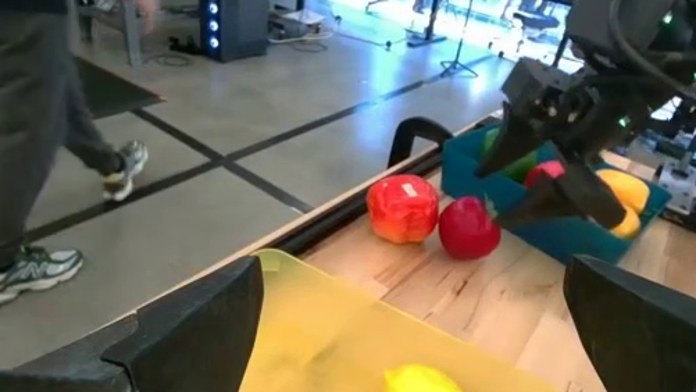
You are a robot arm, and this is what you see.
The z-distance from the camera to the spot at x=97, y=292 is 146.0cm.
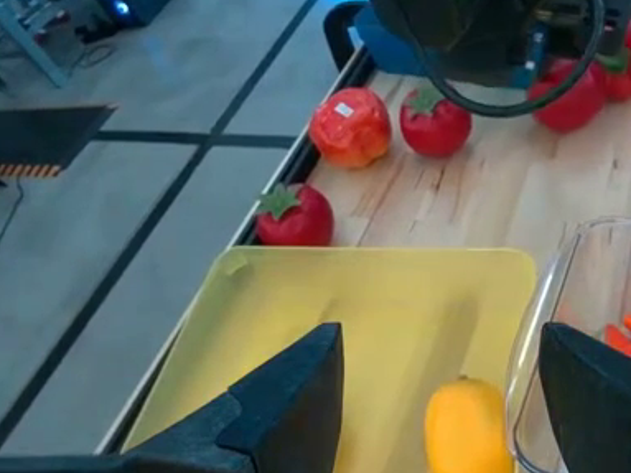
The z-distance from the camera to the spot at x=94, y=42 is 345.4cm.
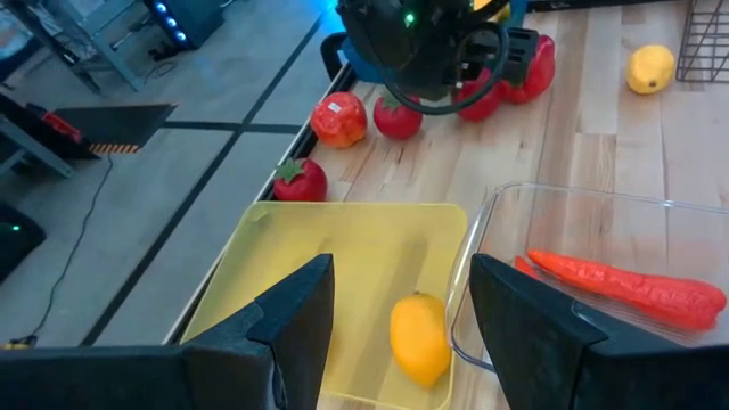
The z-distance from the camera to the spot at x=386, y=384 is 33.9cm.
